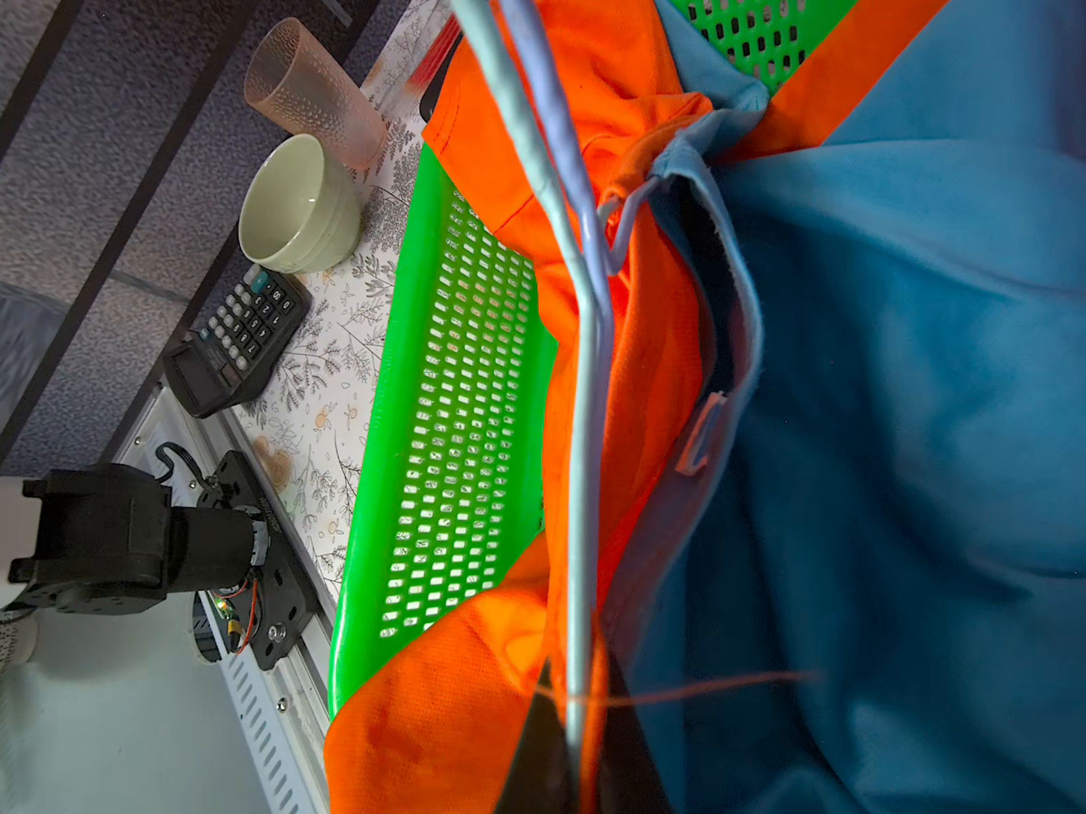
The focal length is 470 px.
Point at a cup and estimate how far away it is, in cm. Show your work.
Location: (303, 93)
Endpoints: (287, 130), (345, 72)
Span in the image = √((345 - 287)² + (130 - 72)²) = 82 px
Real span ≈ 7.0 cm
Depth = focal length × real span / span in the image = 470 × 7.0 / 82 = 40.1 cm
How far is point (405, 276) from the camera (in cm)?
25.4
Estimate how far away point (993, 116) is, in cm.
13.6
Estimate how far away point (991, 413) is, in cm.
12.5
